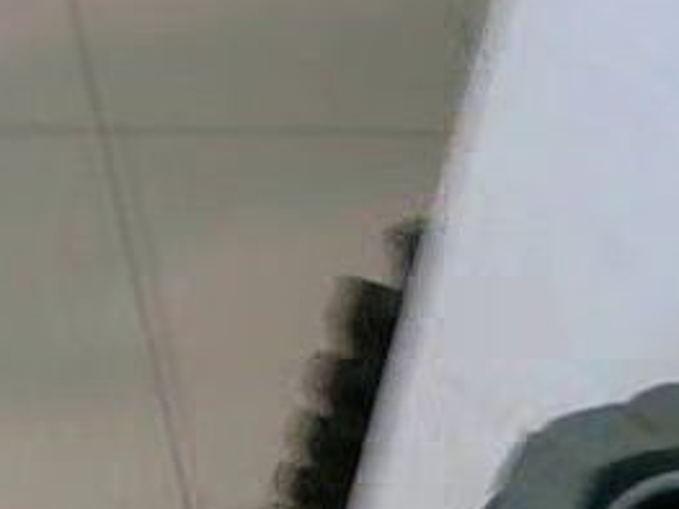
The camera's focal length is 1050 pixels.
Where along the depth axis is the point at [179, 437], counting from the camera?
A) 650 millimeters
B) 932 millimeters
B)
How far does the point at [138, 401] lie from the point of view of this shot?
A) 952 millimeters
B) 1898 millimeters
A)
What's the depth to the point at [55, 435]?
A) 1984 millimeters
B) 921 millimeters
B)
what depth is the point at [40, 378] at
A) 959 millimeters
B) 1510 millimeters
A)
